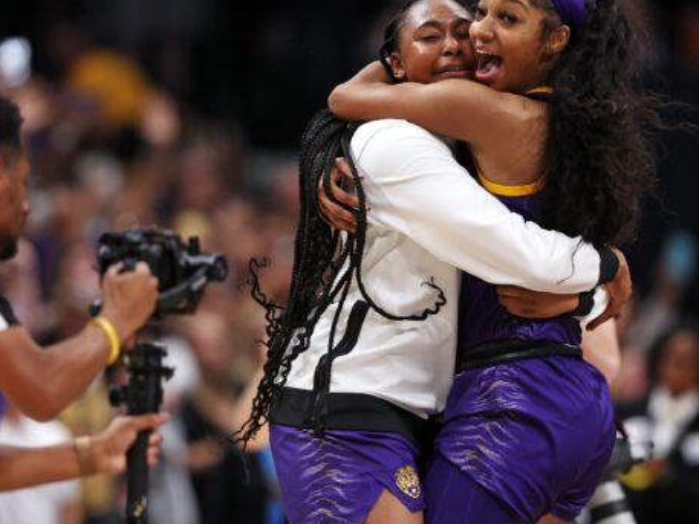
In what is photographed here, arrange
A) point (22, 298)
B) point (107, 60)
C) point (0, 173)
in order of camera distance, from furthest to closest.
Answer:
point (107, 60) > point (22, 298) > point (0, 173)

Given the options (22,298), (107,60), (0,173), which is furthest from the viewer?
(107,60)

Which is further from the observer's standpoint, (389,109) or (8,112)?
(8,112)

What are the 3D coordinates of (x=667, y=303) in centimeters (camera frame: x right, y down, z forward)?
(209, 27, 2467)

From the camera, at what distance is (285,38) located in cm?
2720

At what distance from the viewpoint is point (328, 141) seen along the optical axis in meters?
9.16

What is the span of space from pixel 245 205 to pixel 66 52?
6.06 ft

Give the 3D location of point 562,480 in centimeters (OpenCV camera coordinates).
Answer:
(50, 51, 884)

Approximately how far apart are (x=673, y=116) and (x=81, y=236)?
11.3 ft

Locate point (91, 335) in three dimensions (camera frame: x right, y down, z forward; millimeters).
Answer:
(-725, 206, 10515)

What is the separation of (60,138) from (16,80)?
0.59 meters

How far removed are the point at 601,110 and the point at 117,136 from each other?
52.5 ft

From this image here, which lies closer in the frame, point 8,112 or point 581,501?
point 581,501

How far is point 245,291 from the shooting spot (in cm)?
2123

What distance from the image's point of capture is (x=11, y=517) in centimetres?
1538

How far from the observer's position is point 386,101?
8939 millimetres

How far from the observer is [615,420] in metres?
9.81

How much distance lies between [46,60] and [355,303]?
1703 cm

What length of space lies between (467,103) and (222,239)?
1419 centimetres

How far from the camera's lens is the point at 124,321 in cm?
1059

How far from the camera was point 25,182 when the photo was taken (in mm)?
11012

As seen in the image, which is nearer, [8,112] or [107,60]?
[8,112]

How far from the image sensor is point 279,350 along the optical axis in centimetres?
919
